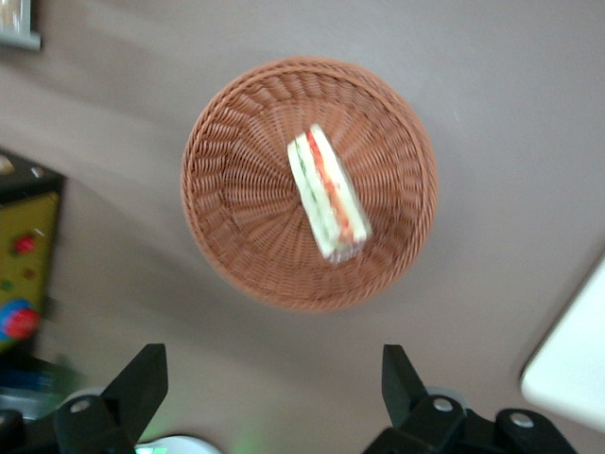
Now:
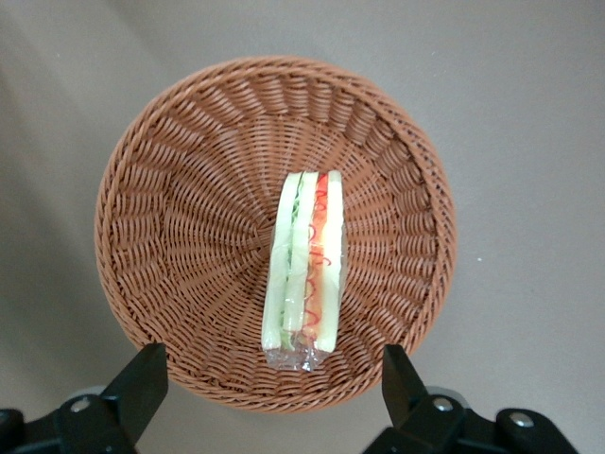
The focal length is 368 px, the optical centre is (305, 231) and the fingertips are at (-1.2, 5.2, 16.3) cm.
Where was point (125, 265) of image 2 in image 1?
[209, 230]
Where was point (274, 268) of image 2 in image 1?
[307, 207]
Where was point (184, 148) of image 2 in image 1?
[228, 139]
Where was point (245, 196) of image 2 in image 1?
[275, 163]
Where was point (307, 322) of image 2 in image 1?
[342, 228]
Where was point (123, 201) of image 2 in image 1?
[197, 186]
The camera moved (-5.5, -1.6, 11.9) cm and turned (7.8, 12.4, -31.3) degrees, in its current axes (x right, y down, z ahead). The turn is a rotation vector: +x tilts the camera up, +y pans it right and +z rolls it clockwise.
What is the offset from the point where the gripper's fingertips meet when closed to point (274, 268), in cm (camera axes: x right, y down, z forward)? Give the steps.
Same point in image 1: (307, 207)
Lens distortion: small
Without the rotation = (307, 207) rotated by (-7.8, -12.4, 31.3) degrees = (229, 238)
Shift in x = 229 − 274 = -45 px
Pixels from centre = 229 − 305 = -76 px
Depth = (focal length × move right − pixels from centre × move ahead) / shift = (368 × (-5.5) − (-76) × 11.9) / (-45) = (-2024 − (-904.4)) / (-45) = -1119.6 / (-45) = 24.9 cm
Right of the camera = (x − centre x) × depth / focal length = (274 − 305) × 24.9 / 368 = -2.1 cm
Down from the camera = (y − centre y) × depth / focal length = (268 − 231) × 24.9 / 368 = 2.5 cm
From the fingertips = (right, down, depth) − fingertips = (-2.1, 2.5, 24.9) − (-1.2, 5.2, 16.3) = (-0.9, -2.7, 8.6) cm
Is that point where the fingertips would close? no
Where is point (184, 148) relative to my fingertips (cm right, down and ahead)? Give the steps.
Same point in image 1: (228, 139)
Lens distortion: too large to triangulate
Depth ≈ 32.1 cm
Right of the camera ≈ -10.5 cm
Down from the camera ≈ -7.4 cm
From the fingertips = (right, down, depth) − fingertips = (-10.5, -7.4, 32.1) − (-1.2, 5.2, 16.3) = (-9.3, -12.6, 15.8) cm
Is that point where the fingertips would close? no
